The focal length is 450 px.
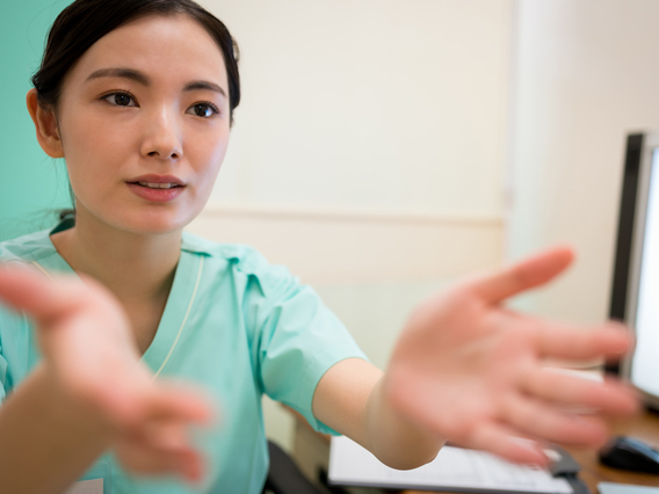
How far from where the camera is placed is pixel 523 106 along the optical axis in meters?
1.56

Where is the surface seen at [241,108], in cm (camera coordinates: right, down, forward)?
(-22, -36, 115)

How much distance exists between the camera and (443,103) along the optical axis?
4.77ft

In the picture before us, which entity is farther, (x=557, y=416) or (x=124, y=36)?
(x=124, y=36)

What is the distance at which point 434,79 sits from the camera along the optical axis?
1424 millimetres

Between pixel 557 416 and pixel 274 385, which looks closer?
pixel 557 416

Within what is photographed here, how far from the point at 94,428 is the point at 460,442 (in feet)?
0.78

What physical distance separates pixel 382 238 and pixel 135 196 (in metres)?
0.93

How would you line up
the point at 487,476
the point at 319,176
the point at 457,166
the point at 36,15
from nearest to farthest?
1. the point at 36,15
2. the point at 487,476
3. the point at 319,176
4. the point at 457,166

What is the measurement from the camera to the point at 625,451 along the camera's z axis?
28.0 inches

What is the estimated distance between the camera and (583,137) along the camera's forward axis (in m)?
1.36

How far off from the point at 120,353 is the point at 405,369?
183 mm

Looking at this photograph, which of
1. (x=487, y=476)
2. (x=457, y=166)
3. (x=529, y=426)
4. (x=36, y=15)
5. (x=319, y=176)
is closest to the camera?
(x=529, y=426)

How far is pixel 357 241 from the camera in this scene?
52.7 inches

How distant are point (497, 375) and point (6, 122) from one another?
0.59 metres

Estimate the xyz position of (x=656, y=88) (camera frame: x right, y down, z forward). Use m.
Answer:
(0.85, -0.41, 1.13)

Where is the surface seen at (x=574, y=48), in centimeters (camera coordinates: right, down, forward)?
(77, -62, 136)

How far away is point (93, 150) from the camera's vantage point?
54 centimetres

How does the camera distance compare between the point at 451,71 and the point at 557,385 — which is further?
the point at 451,71

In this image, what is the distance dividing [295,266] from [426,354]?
3.08 ft

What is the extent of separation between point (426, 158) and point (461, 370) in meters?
1.21

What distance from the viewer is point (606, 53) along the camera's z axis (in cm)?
127

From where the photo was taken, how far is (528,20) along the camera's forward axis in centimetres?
151
